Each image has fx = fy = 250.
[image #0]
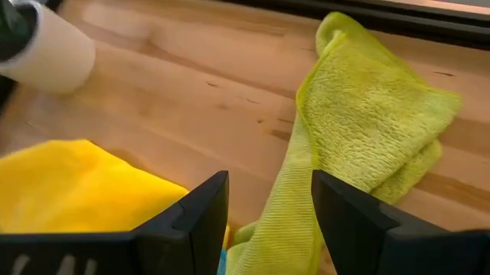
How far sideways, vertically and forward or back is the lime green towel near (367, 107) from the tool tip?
right by 0.096 metres, then up by 0.004 metres, then forward by 0.122 metres
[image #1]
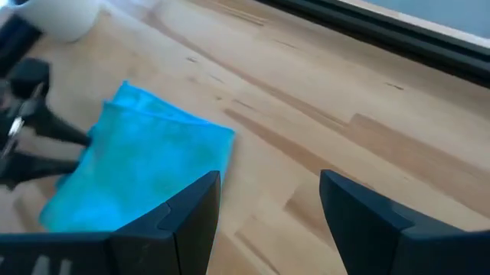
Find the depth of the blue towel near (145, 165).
approximately 0.287 metres
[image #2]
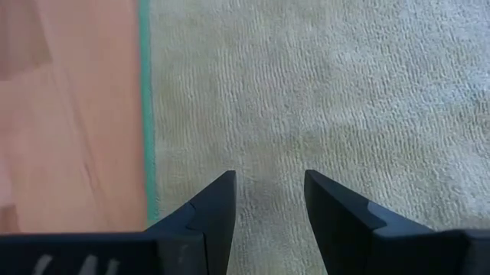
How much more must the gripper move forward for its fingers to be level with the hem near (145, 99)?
approximately 0.039 metres
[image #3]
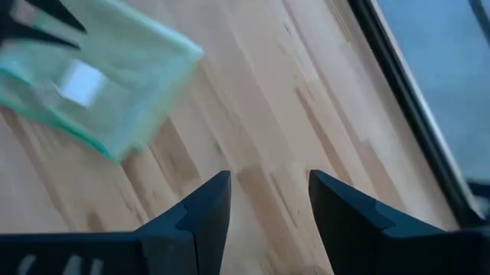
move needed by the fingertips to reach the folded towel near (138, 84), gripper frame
left by 0.161 metres, then up by 0.006 metres, then forward by 0.248 metres
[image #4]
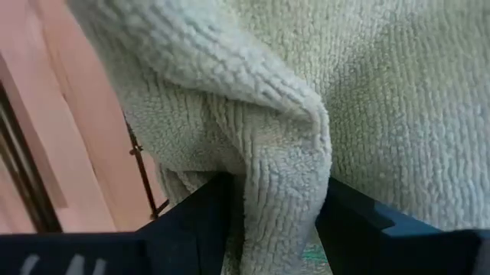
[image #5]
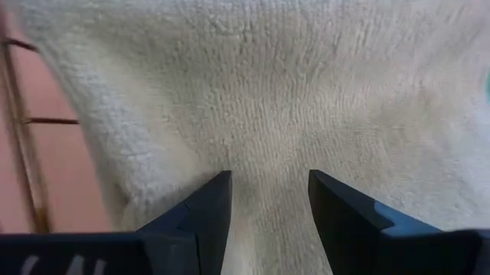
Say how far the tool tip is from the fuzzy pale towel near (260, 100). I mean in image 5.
approximately 0.041 metres
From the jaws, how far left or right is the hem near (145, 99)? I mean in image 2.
left by 0.067 metres
